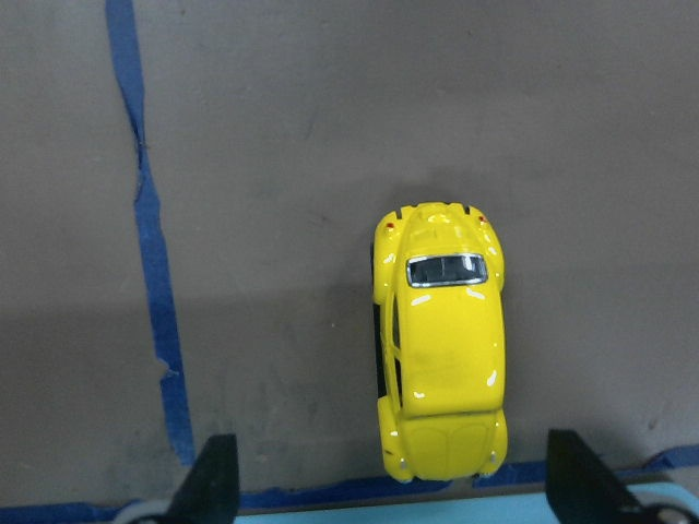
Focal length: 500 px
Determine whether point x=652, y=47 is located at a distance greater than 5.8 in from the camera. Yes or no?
yes

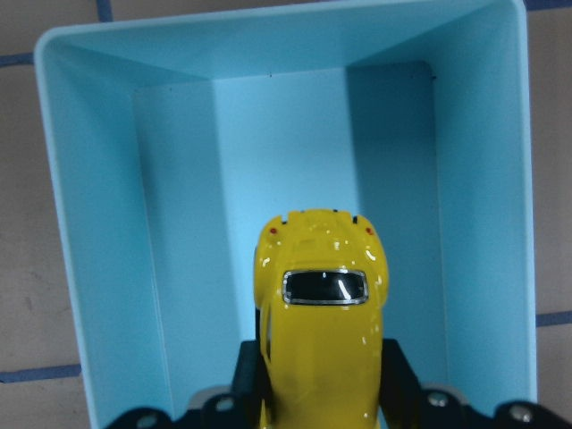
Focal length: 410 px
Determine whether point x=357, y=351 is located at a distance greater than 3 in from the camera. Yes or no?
yes

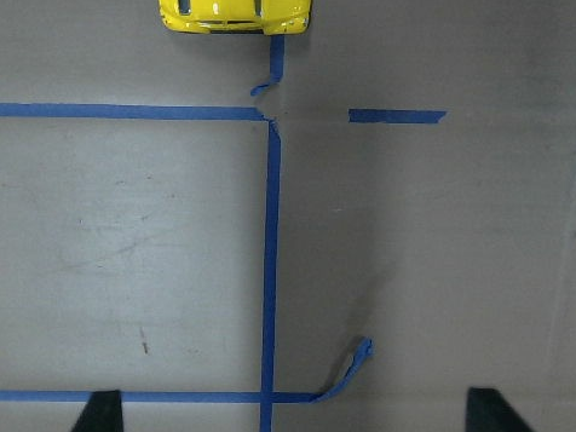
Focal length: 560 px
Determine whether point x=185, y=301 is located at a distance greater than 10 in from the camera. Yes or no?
yes

